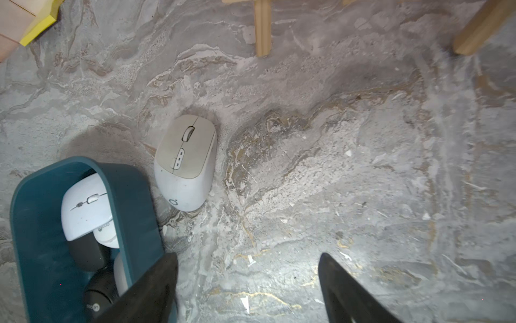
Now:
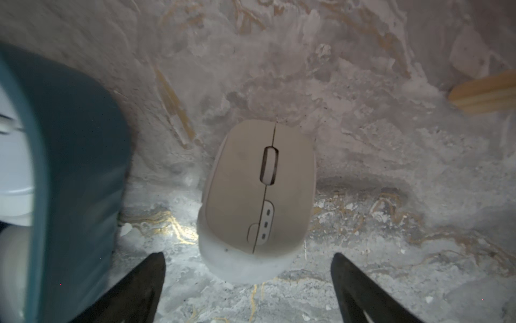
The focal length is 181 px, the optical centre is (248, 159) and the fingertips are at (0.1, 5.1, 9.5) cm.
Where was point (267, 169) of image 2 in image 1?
[185, 135]
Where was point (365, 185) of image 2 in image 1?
[255, 120]
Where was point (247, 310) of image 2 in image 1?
[247, 239]
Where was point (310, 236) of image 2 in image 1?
[248, 167]
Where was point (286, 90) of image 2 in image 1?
[193, 110]
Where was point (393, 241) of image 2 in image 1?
[293, 135]
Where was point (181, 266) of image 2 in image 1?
[199, 233]
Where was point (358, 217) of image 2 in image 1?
[264, 138]
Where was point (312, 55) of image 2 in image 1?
[194, 90]
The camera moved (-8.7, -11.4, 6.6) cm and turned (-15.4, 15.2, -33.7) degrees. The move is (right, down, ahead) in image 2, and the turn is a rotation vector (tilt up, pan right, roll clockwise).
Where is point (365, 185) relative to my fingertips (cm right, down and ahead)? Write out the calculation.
Match in image 1: (255, 120)
Lens distortion: small
Without the rotation = (255, 120) rotated by (15.4, -15.2, 33.7) degrees = (245, 64)
Parallax in y = 64 − 185 = -121 px
Pixels from centre = 64 − 159 = -95 px
Depth = (focal length × move down − pixels from centre × move ahead) / parallax = (181 × (-11.4) − (-95) × 6.6) / (-121) = (-2063.4 − (-627)) / (-121) = -1436.4 / (-121) = 11.9 cm
Right of the camera = (x − centre x) × depth / focal length = (365 − 248) × 11.9 / 181 = 7.7 cm
Down from the camera = (y − centre y) × depth / focal length = (185 − 159) × 11.9 / 181 = 1.7 cm
Offset = (right, down, depth) − fingertips = (7.7, 1.7, 11.9) − (0.1, 5.1, 9.5) = (7.6, -3.4, 2.4) cm
Would the fingertips close on that exact spot? no
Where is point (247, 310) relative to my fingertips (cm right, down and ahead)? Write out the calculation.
Match in image 1: (247, 239)
Lens distortion: small
Without the rotation = (247, 239) rotated by (15.4, -15.2, 33.7) degrees = (171, 164)
Parallax in y = 164 − 310 = -146 px
Pixels from centre = 164 − 159 = 5 px
Depth = (focal length × move down − pixels from centre × move ahead) / parallax = (181 × (-11.4) − 5 × 6.6) / (-146) = (-2063.4 − 33) / (-146) = -2096.4 / (-146) = 14.4 cm
Right of the camera ≈ -0.1 cm
Down from the camera ≈ 11.3 cm
Offset = (right, down, depth) − fingertips = (-0.1, 11.3, 14.4) − (0.1, 5.1, 9.5) = (-0.2, 6.2, 4.9) cm
Would the fingertips close on that exact spot? no
